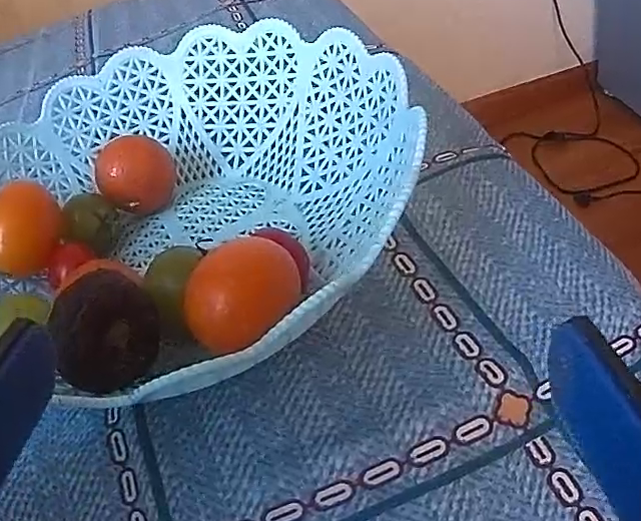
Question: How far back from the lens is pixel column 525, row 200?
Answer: 256mm.

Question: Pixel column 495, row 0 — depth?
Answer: 1290mm.

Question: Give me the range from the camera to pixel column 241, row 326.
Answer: 186mm.

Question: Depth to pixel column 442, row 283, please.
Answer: 235mm.

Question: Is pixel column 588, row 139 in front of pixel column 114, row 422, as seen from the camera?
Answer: No.

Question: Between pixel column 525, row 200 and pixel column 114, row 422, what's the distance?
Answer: 188mm.

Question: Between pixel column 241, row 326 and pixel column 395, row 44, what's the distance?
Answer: 1223mm.

